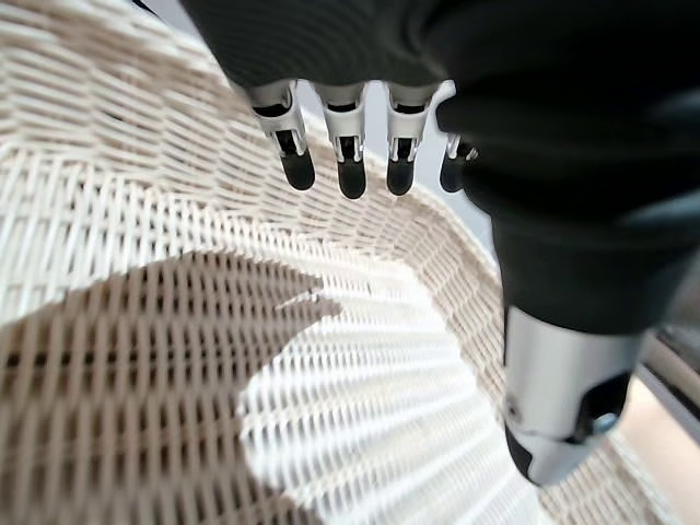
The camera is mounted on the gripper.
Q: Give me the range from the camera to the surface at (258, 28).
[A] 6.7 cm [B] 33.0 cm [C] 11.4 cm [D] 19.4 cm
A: A
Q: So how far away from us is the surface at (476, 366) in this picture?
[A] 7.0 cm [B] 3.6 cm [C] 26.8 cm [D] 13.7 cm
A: C
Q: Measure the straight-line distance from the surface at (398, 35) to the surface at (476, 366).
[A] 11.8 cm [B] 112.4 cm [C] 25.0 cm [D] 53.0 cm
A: C
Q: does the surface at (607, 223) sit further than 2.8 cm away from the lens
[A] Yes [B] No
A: A
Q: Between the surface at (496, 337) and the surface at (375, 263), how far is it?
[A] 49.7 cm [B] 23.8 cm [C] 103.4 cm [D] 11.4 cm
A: D
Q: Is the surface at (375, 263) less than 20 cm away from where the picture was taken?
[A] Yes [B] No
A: B
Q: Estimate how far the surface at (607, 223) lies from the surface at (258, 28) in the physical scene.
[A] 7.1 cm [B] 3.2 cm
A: A
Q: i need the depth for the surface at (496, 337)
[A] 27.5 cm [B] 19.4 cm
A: A
